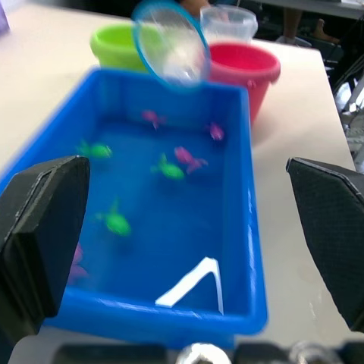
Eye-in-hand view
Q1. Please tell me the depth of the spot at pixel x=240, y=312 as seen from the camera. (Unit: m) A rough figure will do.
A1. Maybe 0.18 meters.

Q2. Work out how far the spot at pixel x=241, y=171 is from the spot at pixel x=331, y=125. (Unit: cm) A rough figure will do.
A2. Straight line: 30 centimeters.

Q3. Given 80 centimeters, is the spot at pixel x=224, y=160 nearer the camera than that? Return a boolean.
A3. True

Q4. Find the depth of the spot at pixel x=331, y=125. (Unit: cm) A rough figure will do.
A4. Close to 47 centimeters.

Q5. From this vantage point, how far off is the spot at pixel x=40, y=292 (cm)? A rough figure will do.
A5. 6 centimeters, roughly.

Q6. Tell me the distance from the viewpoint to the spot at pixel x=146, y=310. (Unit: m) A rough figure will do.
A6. I'd estimate 0.16 meters.

